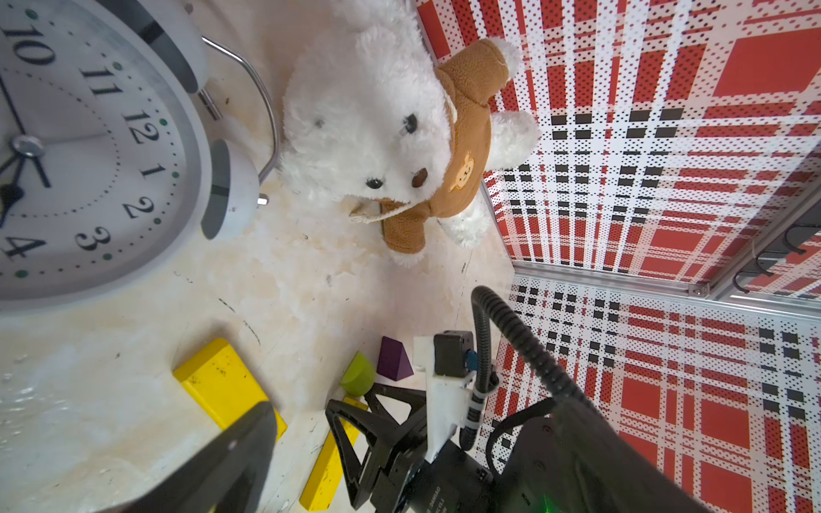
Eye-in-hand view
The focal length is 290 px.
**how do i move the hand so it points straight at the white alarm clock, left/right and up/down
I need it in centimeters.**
Needs 11.6 centimeters left and 6.9 centimeters up to point at the white alarm clock.

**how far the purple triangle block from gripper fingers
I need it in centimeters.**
That's about 23.9 centimeters.

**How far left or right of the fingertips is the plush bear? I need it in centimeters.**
Maybe 1.3 centimeters left.

